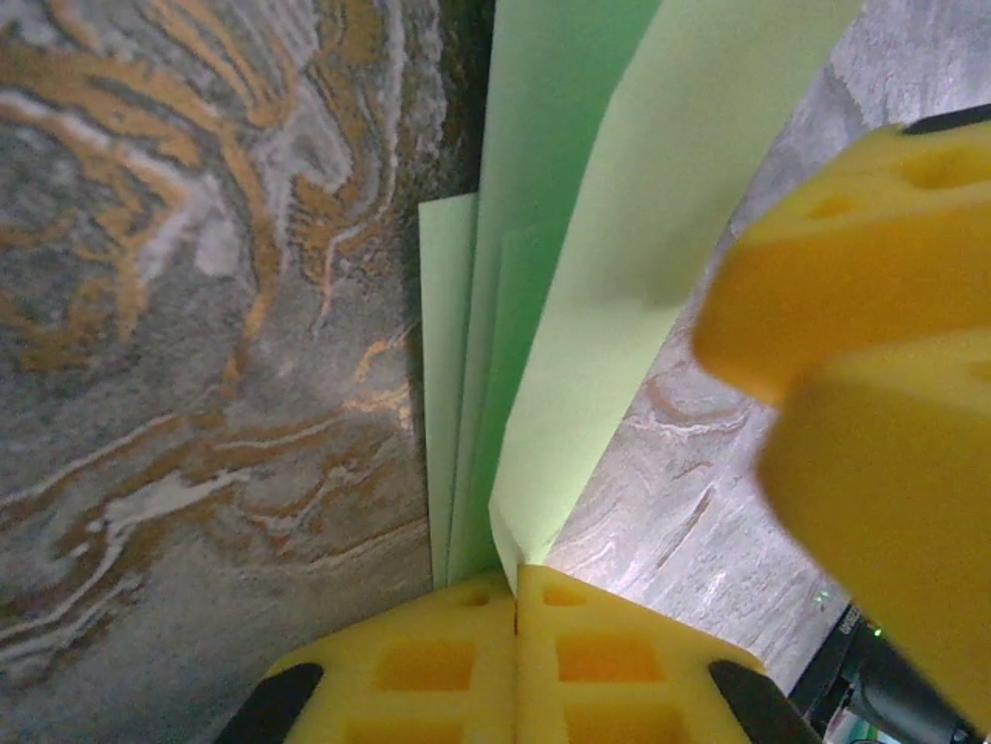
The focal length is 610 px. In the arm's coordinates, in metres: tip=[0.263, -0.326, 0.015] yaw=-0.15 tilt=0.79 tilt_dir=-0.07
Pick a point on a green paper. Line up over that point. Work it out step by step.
Green paper: pixel (445, 220)
Spot straight below the gripper: (503, 596)
Offset right in the picture ≈ -0.011 m
Offset up in the picture ≈ 0.058 m
Picture right, in the arm's axes = (cos(yaw), sin(yaw)) = (cos(-0.15), sin(-0.15)) = (0.989, -0.149)
Picture up, in the arm's axes = (-sin(yaw), cos(yaw)) = (0.149, 0.989)
Move = offset right · picture right + offset up · picture up = -0.011 · (0.989, -0.149) + 0.058 · (0.149, 0.989) = (-0.002, 0.059) m
Target = tip + move = (0.263, -0.326) + (-0.002, 0.059) = (0.261, -0.267) m
Length of the move = √((-0.002)² + 0.059²) = 0.059 m
Already lined up (within 0.02 m)? 0.059 ≥ 0.02, so no
